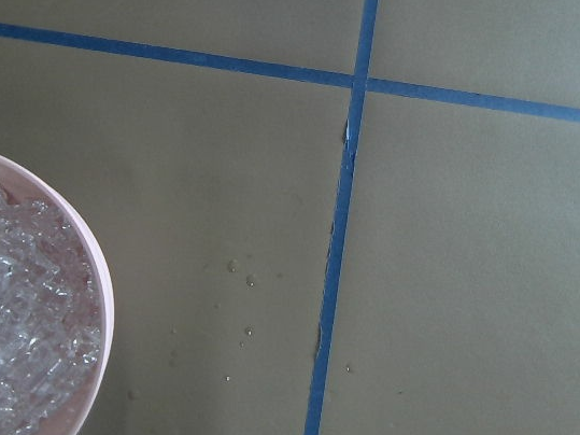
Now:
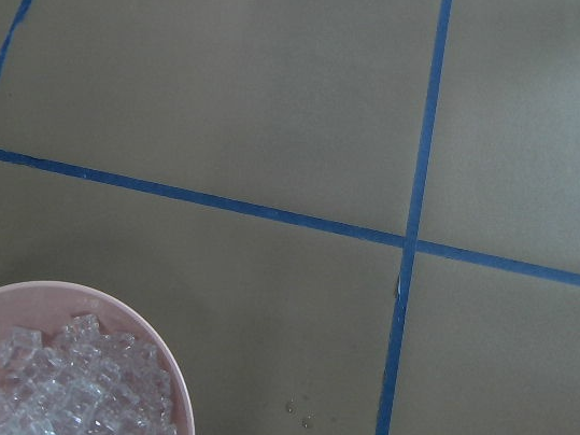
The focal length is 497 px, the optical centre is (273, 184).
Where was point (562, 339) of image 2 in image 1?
[527, 176]
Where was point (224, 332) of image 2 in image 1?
[154, 194]
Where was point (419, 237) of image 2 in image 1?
[369, 75]
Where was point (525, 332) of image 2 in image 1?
[487, 171]
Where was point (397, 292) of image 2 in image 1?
[345, 137]
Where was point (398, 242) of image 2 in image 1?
[346, 82]
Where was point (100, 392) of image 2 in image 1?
[9, 263]
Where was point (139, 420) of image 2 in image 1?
[60, 290]
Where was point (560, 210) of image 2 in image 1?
[530, 33]
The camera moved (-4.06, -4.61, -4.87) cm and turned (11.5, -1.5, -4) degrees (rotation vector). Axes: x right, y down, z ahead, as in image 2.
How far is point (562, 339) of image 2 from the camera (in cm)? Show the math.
Match in image 1: (527, 176)
Lens distortion: small
Corrected for the turn = (527, 176) rotated by (-11.5, 1.5, 4) degrees = (546, 296)
Disparity in y = 296 − 339 = -43 px
Pixels from centre = 296 − 184 = 112 px
Depth = (focal length × move down − pixels from centre × move ahead) ÷ disparity = (497 × (-4.61) − 112 × (-4.87)) ÷ (-43) = (-2291.17 − (-545.44)) ÷ (-43) = -1745.73 ÷ (-43) = 40.6 cm
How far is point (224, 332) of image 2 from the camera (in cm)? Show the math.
Match in image 1: (154, 194)
Lens distortion: small
Corrected for the turn = (154, 194) rotated by (-11.5, 1.5, 4) degrees = (161, 287)
Disparity in x = 161 − 224 = -63 px
Pixels from centre = 161 − 273 = -112 px
Depth = (focal length × move right − pixels from centre × move ahead) ÷ disparity = (497 × (-4.06) − (-112) × (-4.87)) ÷ (-63) = (-2017.82 − 545.44) ÷ (-63) = -2563.26 ÷ (-63) = 40.7 cm
